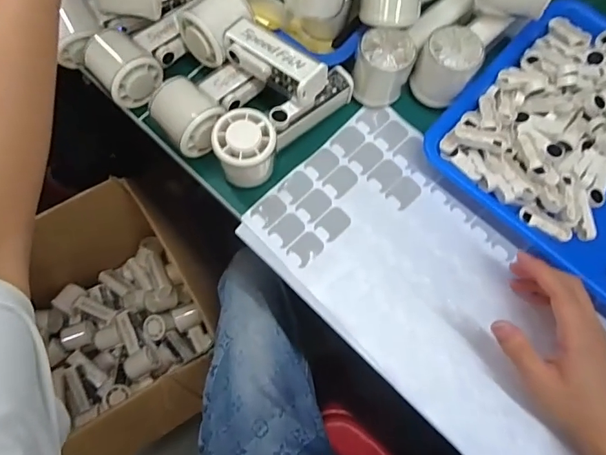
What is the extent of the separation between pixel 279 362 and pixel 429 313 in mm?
266

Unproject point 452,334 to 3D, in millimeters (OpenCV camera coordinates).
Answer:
(138, 99, 400)

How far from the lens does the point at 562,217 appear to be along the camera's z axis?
1.353ft

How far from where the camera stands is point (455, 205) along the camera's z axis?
0.431m

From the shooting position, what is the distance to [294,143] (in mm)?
450

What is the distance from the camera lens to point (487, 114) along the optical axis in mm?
431

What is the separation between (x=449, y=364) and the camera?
393mm

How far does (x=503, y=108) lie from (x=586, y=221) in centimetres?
13.4

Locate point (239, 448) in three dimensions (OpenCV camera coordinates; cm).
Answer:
(-7.8, 27.1, 53.2)

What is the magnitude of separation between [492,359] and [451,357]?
3.6 centimetres

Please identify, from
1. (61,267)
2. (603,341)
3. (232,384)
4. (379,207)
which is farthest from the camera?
(61,267)

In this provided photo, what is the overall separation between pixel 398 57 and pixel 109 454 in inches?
28.41

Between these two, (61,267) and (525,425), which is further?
(61,267)

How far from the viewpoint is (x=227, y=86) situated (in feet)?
1.411

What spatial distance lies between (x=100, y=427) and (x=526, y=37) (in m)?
0.757

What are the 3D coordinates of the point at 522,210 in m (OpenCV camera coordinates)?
(0.215, -0.017, 0.425)

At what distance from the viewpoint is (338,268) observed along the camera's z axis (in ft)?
1.373

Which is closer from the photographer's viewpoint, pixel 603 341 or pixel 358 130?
pixel 603 341

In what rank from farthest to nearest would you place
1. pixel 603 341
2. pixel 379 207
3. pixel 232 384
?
pixel 232 384, pixel 379 207, pixel 603 341

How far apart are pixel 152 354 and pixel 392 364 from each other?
28.29 inches

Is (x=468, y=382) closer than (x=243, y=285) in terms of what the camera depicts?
Yes

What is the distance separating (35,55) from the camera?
0.288 meters

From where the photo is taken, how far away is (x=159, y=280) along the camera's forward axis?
986mm
